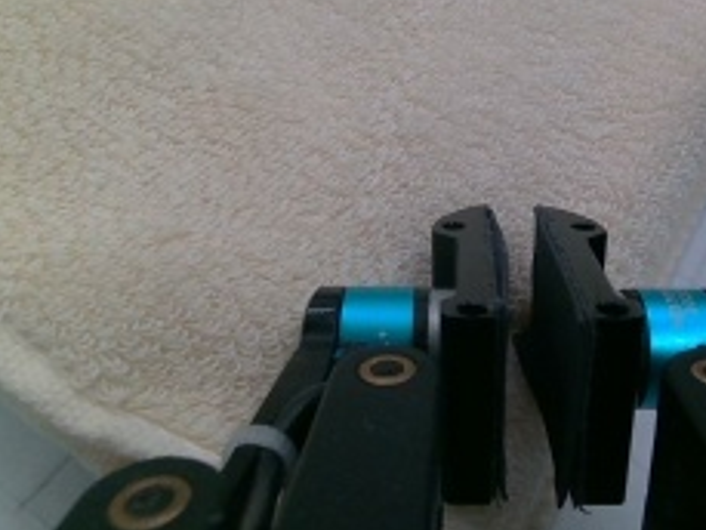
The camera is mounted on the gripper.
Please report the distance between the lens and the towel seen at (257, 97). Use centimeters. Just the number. 13.4
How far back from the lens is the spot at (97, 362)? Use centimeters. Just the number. 11.3
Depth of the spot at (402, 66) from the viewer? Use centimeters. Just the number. 14.5
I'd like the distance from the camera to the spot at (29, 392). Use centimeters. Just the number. 11.3
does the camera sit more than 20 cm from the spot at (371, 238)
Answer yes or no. no
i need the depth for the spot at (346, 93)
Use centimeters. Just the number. 13.7
